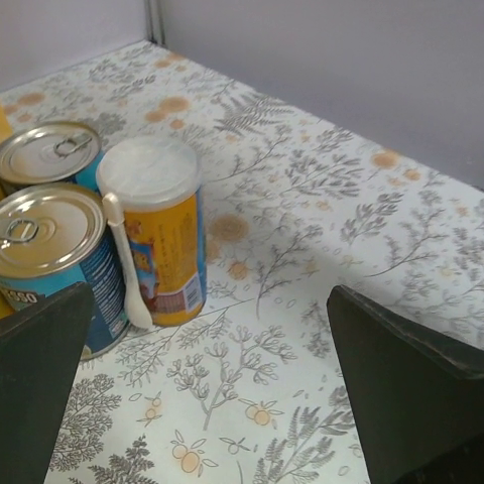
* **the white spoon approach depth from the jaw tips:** 8.0cm
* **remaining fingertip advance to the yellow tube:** 8.3cm
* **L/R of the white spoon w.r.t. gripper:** left
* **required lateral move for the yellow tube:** left
